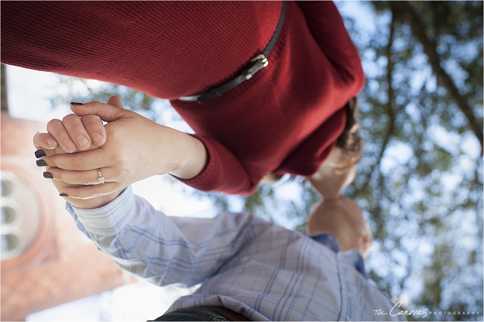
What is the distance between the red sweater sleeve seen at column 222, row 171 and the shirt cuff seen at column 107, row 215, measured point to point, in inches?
Roughly 8.4 in.
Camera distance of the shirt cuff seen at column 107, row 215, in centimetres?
Roughly 63.3 cm.
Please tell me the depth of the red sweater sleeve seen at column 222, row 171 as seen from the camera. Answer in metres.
It's roughly 0.776 m from the lens.
